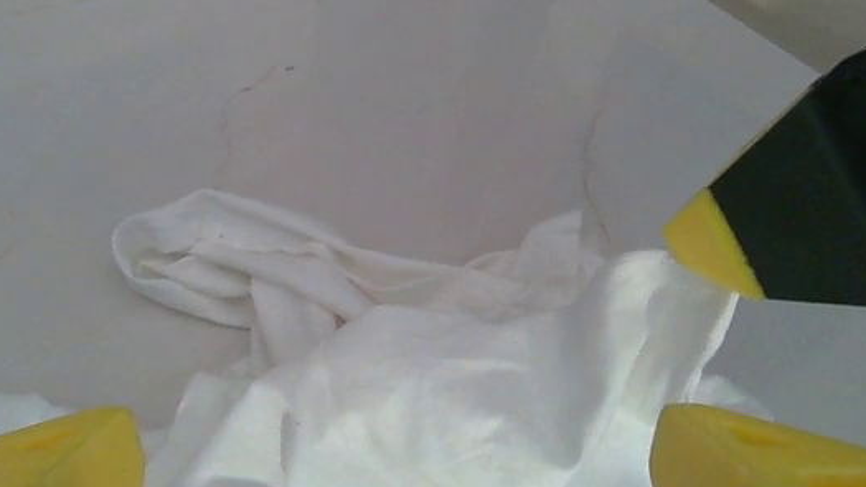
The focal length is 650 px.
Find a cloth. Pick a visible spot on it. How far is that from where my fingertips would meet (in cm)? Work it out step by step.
Where the fingertips would meet: at (397, 438), depth ≈ 9.4 cm
Cloth: at (428, 428), depth ≈ 23.6 cm
Forward = object depth − fingertip depth = 23.6 − 9.4 = 14.2 cm
Right of the fingertips ≈ 1.3 cm
Down from the fingertips ≈ 4.9 cm
Total distance = √(forward² + right² + down²) = √(14.2² + 1.3² + 4.9²) = 15.1 cm
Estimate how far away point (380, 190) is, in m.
0.433
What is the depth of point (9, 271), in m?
0.366
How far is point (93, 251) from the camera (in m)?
0.380
